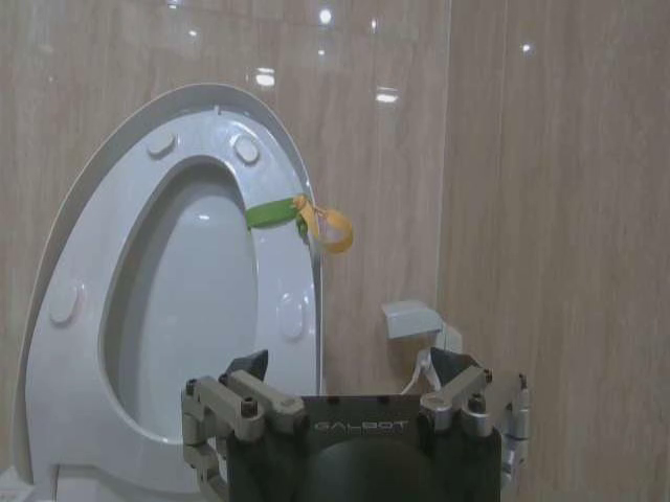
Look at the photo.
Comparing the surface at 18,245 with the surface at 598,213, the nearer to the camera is the surface at 598,213.
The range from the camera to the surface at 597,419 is 36 cm.
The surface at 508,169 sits 56 cm from the camera.
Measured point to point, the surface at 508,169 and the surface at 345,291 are 40 cm apart.
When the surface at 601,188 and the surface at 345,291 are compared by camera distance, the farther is the surface at 345,291.
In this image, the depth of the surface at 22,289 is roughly 72 cm.
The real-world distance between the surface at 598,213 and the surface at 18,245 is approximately 105 cm.
